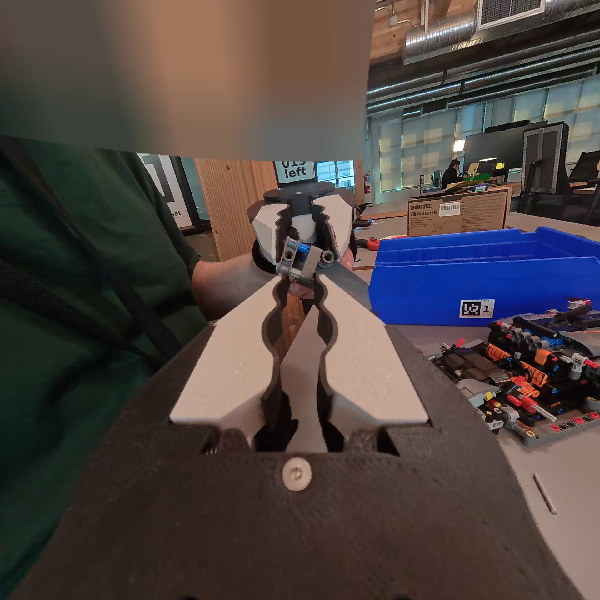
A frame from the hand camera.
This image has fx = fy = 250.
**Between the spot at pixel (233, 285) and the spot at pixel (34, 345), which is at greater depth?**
spot at pixel (233, 285)

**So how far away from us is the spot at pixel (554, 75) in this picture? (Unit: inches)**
196.0

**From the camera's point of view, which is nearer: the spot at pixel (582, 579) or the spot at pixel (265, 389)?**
spot at pixel (265, 389)

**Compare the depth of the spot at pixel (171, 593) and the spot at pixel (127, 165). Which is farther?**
spot at pixel (127, 165)

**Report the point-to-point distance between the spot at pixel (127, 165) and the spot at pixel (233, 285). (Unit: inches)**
6.9

